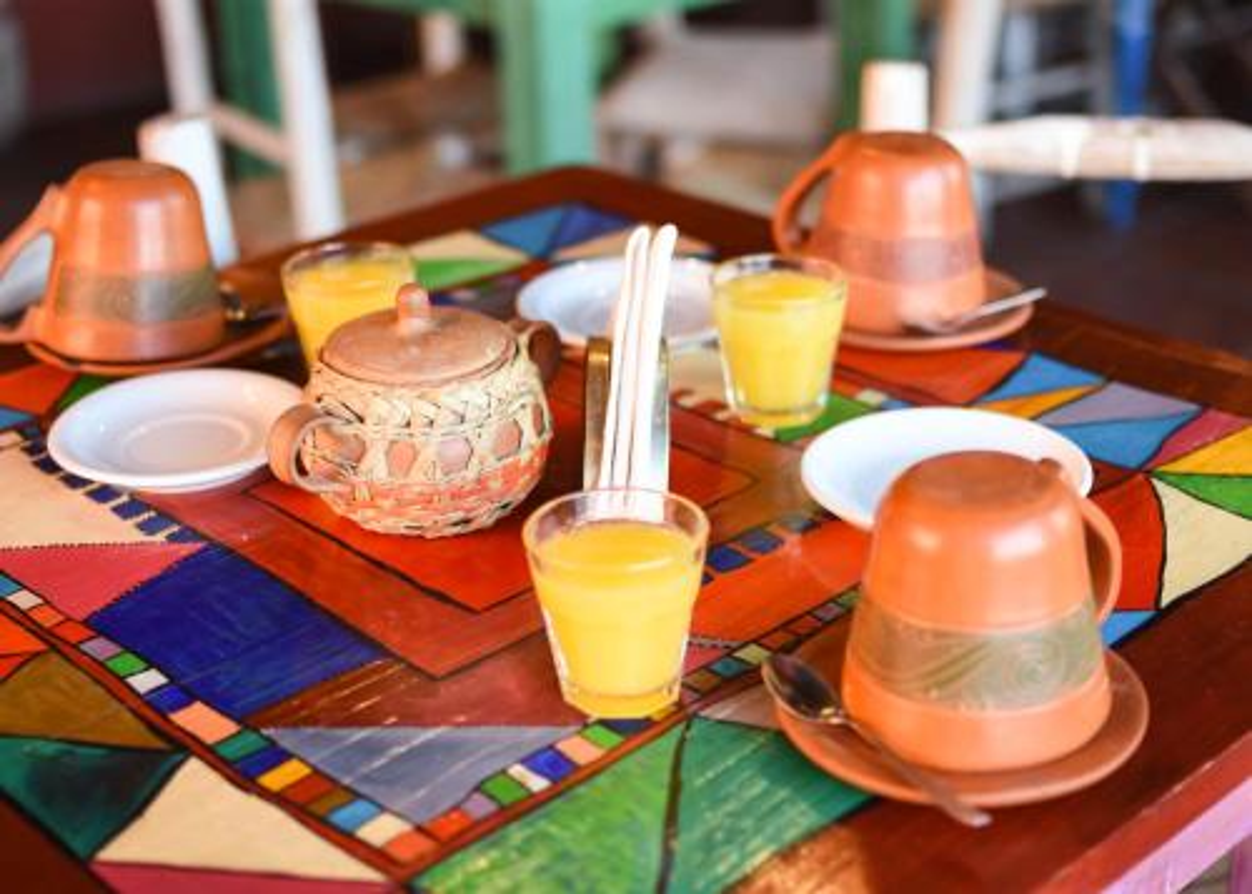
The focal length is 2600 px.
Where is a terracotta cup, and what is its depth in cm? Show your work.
Position in the image: (985, 614)
Endpoints: (962, 770), (1005, 454)
Span in pixels = √((1005 − 962)² + (770 − 454)²) = 319 px
Physical span ≈ 12.2 cm
Distance from the camera = focal length × physical span / span in pixels = 2600 × 12.2 / 319 = 99.4 cm
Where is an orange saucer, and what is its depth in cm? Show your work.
Position in the image: (975, 785)
Endpoints: (779, 724), (1130, 750)
Span in pixels = √((1130 − 779)² + (750 − 724)²) = 352 px
Physical span ≈ 13.7 cm
Distance from the camera = focal length × physical span / span in pixels = 2600 × 13.7 / 352 = 101.2 cm
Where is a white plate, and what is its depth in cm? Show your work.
Position in the image: (912, 441)
Endpoints: (800, 469), (1072, 441)
Span in pixels = √((1072 − 800)² + (469 − 441)²) = 273 px
Physical span ≈ 13.4 cm
Distance from the camera = focal length × physical span / span in pixels = 2600 × 13.4 / 273 = 127.6 cm
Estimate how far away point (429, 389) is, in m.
1.165
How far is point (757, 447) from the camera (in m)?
1.310
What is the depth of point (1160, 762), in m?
1.028
